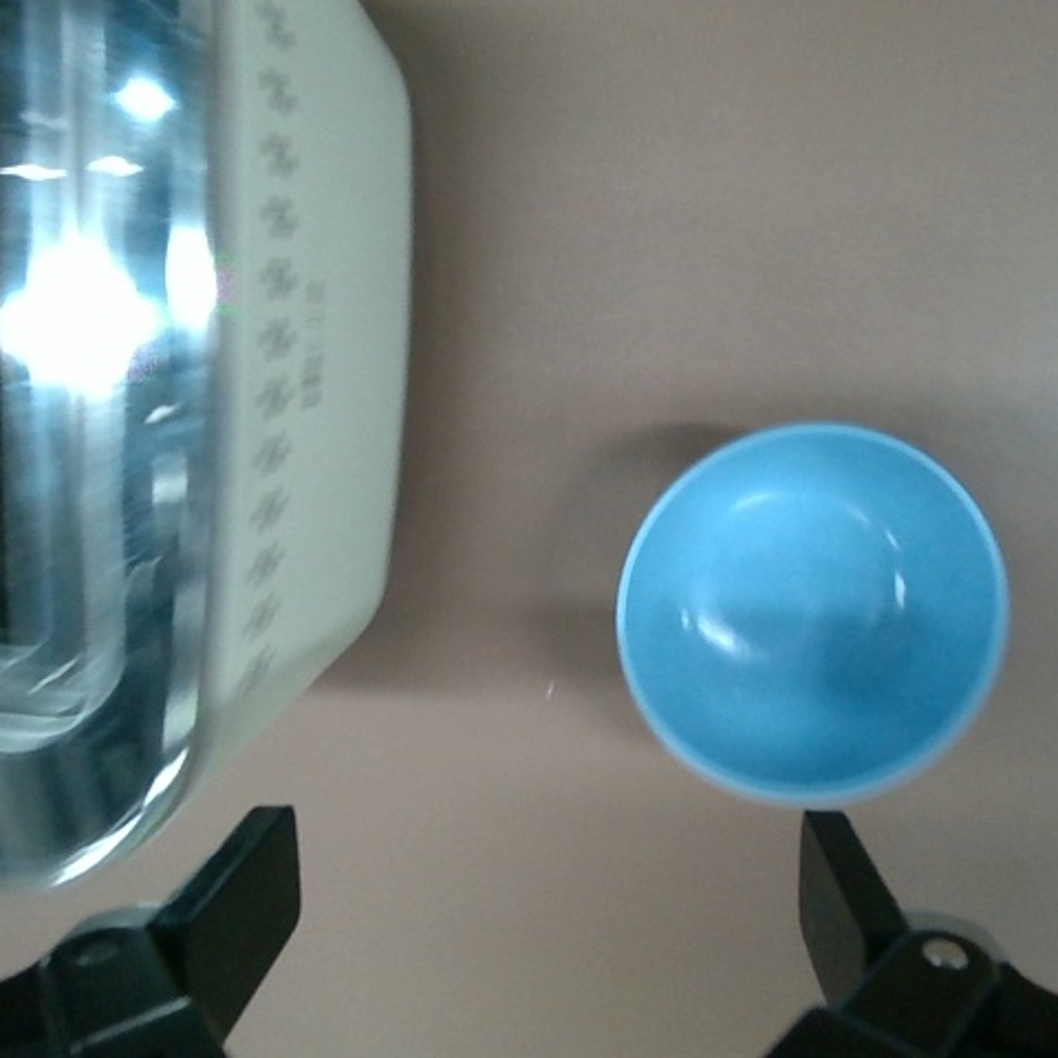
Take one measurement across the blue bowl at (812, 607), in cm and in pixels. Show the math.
True size ≈ 13.6 cm
Opposite edges: (673, 753), (949, 477)
Apparent size = √((949 − 673)² + (753 − 477)²) = 390 px
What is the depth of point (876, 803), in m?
0.364
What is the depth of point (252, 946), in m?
0.131
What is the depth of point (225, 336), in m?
0.168
